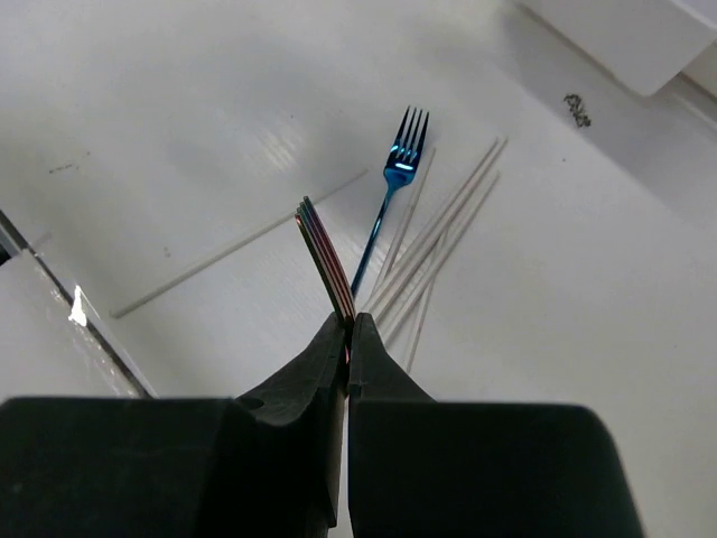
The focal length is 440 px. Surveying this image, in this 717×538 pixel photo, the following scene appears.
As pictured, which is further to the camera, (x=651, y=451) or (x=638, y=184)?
(x=638, y=184)

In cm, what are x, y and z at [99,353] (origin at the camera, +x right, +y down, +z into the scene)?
(-21.4, 7.0, 34.6)

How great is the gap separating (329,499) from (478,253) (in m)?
0.274

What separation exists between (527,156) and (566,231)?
63 millimetres

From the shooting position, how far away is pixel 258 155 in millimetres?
355

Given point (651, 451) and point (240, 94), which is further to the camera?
point (240, 94)

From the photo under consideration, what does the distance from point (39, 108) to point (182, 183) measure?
15.9cm

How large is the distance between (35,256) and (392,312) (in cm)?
30.5

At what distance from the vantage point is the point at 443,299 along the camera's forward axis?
1.056 feet

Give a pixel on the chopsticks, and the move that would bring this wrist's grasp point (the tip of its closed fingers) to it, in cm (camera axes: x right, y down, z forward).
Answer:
(443, 230), offset (6.2, -4.6, 17.9)

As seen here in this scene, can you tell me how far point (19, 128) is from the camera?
15.20 inches

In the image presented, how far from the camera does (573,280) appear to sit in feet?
1.026

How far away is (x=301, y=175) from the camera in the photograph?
348 millimetres

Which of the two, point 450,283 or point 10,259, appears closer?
point 450,283

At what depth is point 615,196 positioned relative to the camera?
0.317 metres

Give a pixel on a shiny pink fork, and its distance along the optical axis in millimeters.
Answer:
(322,256), 132 millimeters

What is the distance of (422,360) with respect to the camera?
31.8cm

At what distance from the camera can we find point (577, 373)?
30.4 centimetres

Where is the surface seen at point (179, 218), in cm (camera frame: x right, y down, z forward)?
(-15.3, -3.9, 35.6)
